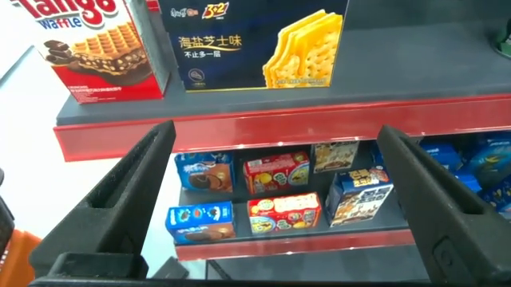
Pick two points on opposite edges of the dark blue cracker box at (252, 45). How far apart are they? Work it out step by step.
Real span ≈ 15.5 cm
Edges: (172, 45), (338, 45)
Apparent span = 338 - 172 = 166 px
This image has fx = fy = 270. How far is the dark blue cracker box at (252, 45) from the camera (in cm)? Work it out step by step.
Depth = focal length × real span / apparent span = 270 × 15.5 / 166 = 25.2 cm
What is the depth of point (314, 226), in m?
0.583
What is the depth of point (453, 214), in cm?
7.6
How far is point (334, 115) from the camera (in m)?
0.275
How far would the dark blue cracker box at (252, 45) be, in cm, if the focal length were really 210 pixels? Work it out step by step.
Depth = focal length × real span / apparent span = 210 × 15.5 / 166 = 19.6 cm
